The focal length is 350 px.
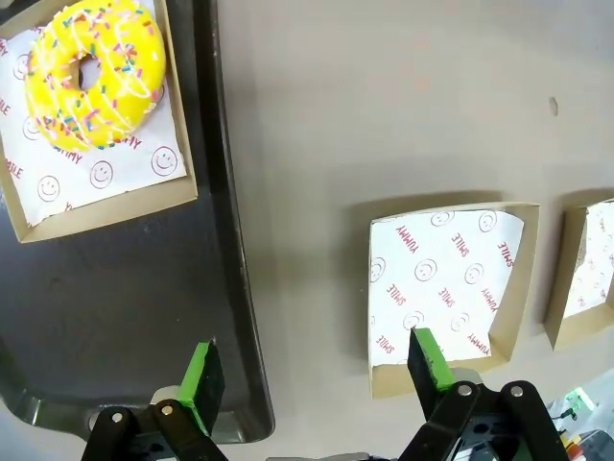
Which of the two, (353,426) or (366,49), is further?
(353,426)

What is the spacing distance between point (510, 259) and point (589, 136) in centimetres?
14.2

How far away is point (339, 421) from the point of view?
287 mm

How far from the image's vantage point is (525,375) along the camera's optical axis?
11.96 inches

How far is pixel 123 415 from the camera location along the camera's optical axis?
0.268ft

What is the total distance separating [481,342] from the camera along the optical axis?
27.7 cm

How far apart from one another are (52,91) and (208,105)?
0.314 feet

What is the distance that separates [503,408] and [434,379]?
2.5 centimetres

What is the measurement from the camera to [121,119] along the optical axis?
0.159m

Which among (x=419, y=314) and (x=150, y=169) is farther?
(x=419, y=314)

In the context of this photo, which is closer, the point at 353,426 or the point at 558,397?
the point at 353,426

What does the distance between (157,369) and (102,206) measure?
5.43 inches

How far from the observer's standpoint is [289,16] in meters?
0.187

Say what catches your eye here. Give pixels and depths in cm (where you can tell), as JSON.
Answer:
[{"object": "tan bench", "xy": [384, 107], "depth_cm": 21.0}, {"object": "paper-lined box", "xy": [106, 210], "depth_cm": 18.7}, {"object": "empty lined box", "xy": [446, 289], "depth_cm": 25.6}, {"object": "yellow-iced donut", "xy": [94, 72]}, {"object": "dark tray", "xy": [126, 327], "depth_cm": 23.4}]

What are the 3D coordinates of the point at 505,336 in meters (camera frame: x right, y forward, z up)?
(0.178, 0.266, -0.090)

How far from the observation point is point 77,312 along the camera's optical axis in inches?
8.93

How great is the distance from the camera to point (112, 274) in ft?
0.724

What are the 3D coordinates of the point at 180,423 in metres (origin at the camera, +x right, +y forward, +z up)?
(-0.035, 0.083, -0.052)
